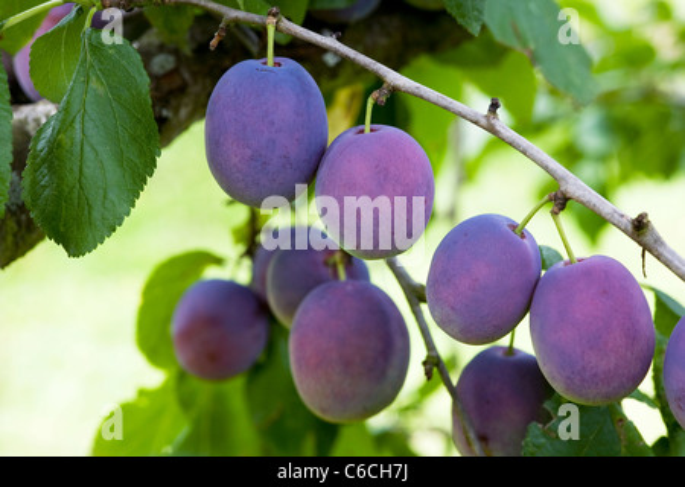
distance from the purple plum at (591, 329) to the serrated leaf at (93, 148) is roughly 174 mm
The distance of pixel (63, 194) from pixel (276, 139) is about 74 mm.
The z-distance from the camera to the purple plum at (591, 329) is 425 mm.
Pixel (532, 261) sits 444 mm from the camera.
Seen from the camera, the serrated leaf at (93, 148) lies at a depth of 448 mm.
The distance separating pixel (589, 296) and pixel (532, 261) is roughly 26 mm.
In this image, the depth of pixel (63, 194) is roughly 447 mm.
